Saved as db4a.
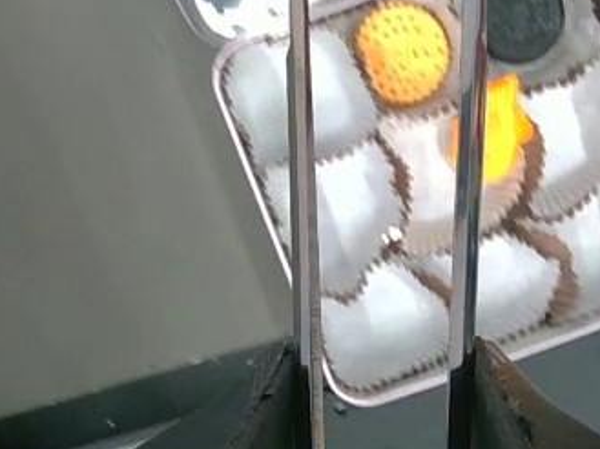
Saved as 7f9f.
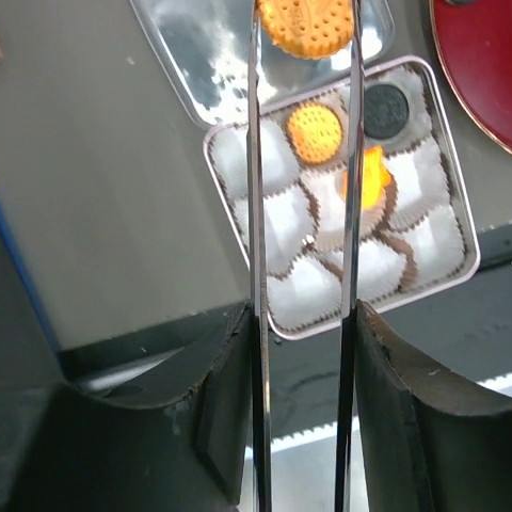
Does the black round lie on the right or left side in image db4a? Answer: Right
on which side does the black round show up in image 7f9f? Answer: Right
